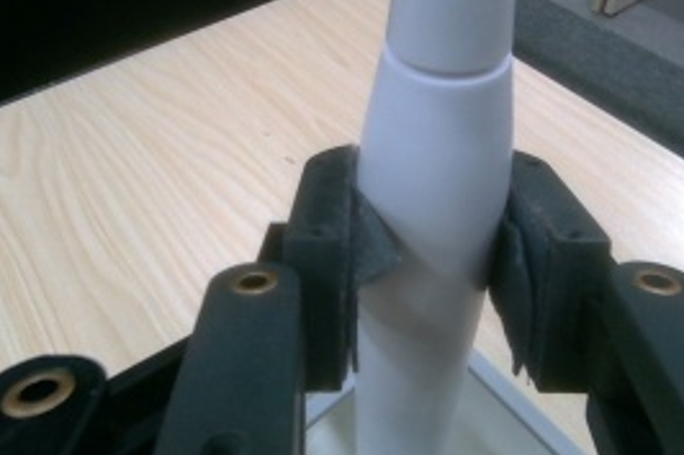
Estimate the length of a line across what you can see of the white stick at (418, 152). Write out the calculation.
Real span ~ 2.3 cm
Opposite edges: (360, 149), (511, 158)
Apparent span = sqrt((511 - 360)**2 + (158 - 149)**2) = 151 px
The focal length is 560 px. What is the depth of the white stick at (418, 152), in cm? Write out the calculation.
Distance = focal length * real span / apparent span = 560 * 2.3 / 151 = 8.5 cm
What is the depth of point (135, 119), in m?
0.405
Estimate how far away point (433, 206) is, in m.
0.085
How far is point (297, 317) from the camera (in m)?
0.064
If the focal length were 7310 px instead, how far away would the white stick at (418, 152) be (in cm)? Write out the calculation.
Distance = focal length * real span / apparent span = 7310 * 2.3 / 151 = 111.3 cm
